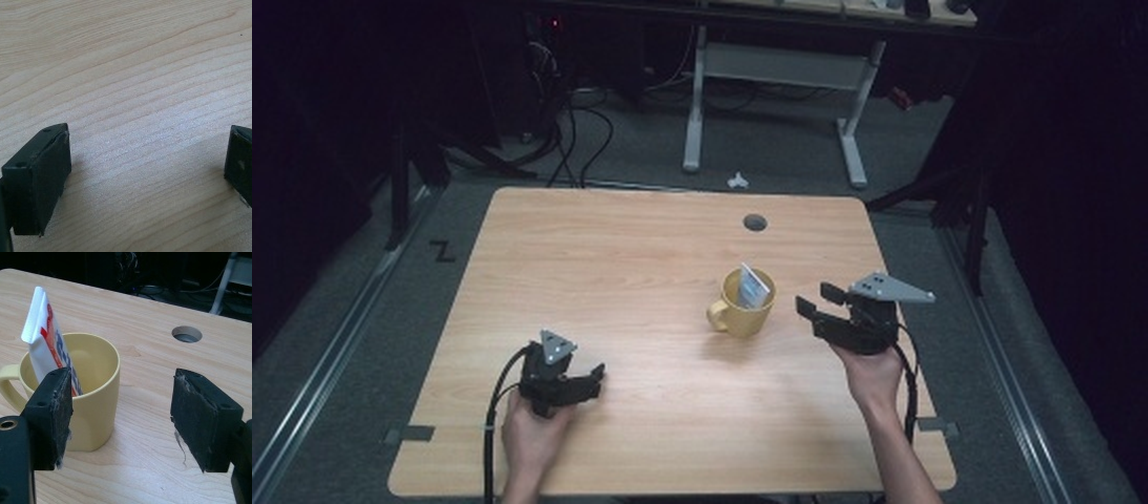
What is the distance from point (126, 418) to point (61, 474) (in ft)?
0.312

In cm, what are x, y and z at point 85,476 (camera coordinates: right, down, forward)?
(-4.0, 9.8, 22.4)

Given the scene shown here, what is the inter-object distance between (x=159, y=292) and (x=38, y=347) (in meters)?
1.904

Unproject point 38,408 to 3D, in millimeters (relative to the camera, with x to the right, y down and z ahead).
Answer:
(-27, 9, 68)

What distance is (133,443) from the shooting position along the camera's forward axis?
251 mm

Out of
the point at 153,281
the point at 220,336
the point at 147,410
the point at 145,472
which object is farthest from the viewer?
the point at 153,281

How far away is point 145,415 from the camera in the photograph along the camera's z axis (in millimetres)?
278

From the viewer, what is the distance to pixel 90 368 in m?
0.244

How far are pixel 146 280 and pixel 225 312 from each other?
2.114 feet

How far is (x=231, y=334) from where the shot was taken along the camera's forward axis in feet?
1.310

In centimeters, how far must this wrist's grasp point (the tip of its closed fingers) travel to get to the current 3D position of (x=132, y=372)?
21.7

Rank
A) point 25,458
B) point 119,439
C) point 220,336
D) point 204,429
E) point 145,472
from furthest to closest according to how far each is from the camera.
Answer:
1. point 220,336
2. point 119,439
3. point 145,472
4. point 204,429
5. point 25,458

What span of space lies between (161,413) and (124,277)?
1.649 m

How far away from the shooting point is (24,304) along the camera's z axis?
47.1 cm

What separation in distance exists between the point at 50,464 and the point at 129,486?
0.166m

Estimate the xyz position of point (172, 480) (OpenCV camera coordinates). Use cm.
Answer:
(4.5, 9.9, 22.5)

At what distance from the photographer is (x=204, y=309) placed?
5.711ft

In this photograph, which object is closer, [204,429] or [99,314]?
[204,429]

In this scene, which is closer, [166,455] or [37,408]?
[37,408]

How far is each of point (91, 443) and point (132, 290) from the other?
5.728ft

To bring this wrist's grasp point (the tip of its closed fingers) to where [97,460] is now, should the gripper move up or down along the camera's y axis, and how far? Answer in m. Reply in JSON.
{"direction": "down", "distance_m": 0.080}

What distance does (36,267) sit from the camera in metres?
1.337

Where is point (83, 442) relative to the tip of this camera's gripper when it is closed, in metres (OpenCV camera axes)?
(-0.041, 0.059, 0.114)

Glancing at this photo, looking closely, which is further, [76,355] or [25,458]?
[76,355]

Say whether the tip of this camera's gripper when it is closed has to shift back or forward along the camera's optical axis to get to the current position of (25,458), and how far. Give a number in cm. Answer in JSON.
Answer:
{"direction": "back", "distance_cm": 6.0}

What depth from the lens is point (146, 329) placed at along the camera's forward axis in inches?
15.99

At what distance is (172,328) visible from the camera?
0.410 m
